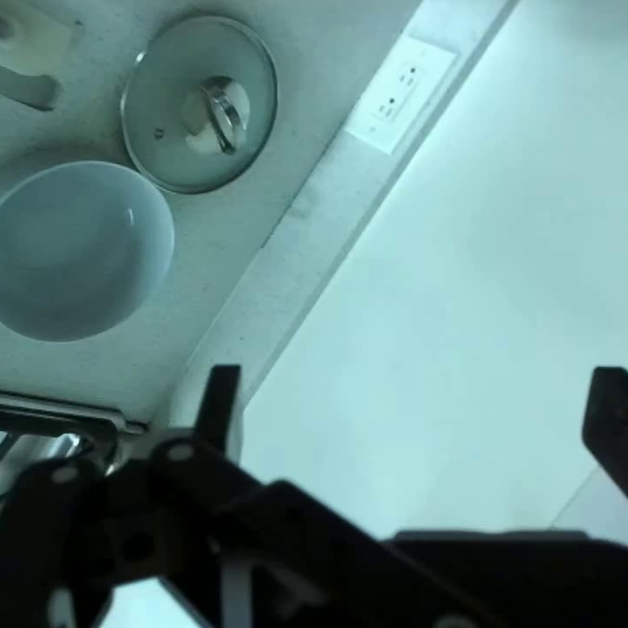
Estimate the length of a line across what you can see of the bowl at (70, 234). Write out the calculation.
Physical size ≈ 16.8 cm
Edge pixels: (49, 341), (88, 160)
Size in the image = √((88 - 49)² + (341 - 160)²) = 185 px
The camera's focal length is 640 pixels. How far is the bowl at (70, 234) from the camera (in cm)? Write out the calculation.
Depth = focal length × physical size / size in the image = 640 × 16.8 / 185 = 58.1 cm
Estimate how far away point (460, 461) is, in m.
0.580
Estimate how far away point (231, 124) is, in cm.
57.8
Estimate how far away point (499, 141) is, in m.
0.633
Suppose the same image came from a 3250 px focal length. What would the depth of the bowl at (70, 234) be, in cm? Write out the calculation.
Depth = focal length × physical size / size in the image = 3250 × 16.8 / 185 = 295.1 cm
